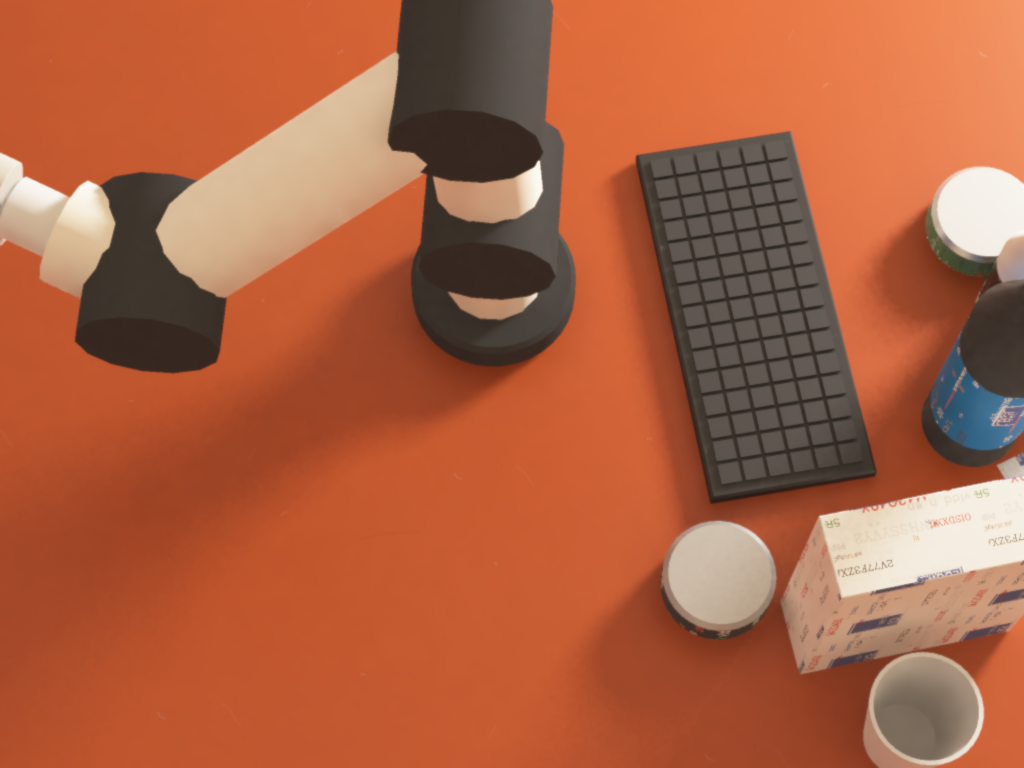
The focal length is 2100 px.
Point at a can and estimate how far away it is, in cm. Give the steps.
Location: (974, 218)
Opposite edges: (941, 259), (1007, 174)
Span in the image = sqrt((1007 - 941)^2 + (259 - 174)^2) = 108 px
Physical span ≈ 8.8 cm
Depth = focal length * physical span / span in the image = 2100 * 8.8 / 108 = 171.1 cm
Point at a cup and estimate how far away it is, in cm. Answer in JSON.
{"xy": [922, 712], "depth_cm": 155.6}
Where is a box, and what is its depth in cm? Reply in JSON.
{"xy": [908, 576], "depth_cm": 137.7}
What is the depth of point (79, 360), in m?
1.662
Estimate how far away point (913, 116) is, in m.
1.742
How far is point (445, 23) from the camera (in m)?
1.318
